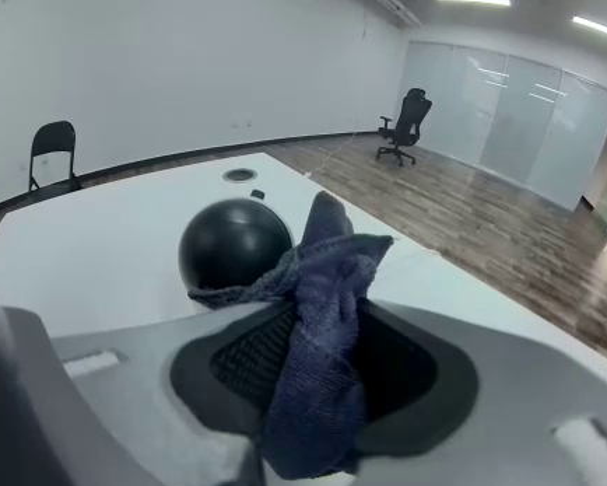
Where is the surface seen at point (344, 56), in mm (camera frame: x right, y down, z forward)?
(612, -2927, 2498)

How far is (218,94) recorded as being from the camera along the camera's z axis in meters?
2.04

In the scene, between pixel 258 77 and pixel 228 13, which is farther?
pixel 258 77

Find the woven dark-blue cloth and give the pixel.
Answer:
(319,334)

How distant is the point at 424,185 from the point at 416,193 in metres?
0.33

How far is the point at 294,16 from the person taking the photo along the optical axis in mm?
1763

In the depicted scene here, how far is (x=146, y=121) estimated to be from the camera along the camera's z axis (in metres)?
1.79

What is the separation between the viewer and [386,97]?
351.4 centimetres

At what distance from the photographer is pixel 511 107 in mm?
2055

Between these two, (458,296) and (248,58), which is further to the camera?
(248,58)

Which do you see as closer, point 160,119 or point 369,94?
point 160,119

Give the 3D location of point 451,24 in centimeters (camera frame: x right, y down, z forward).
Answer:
(268.8, -387.6, 199.9)

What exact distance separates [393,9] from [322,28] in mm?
1536

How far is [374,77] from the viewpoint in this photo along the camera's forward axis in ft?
10.01

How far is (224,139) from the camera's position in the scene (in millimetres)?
2434

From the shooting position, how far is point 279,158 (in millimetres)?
2457

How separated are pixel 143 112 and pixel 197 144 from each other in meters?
0.74

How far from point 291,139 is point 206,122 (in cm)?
130.7
